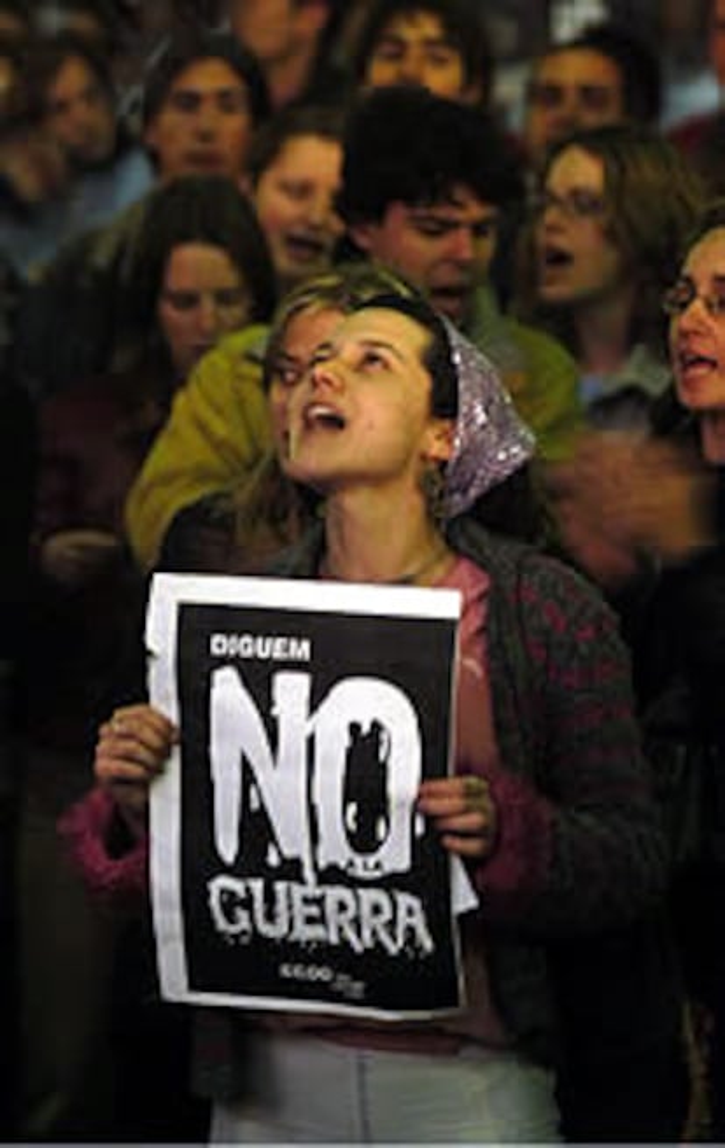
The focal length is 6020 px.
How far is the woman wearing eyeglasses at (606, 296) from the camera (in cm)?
768.0
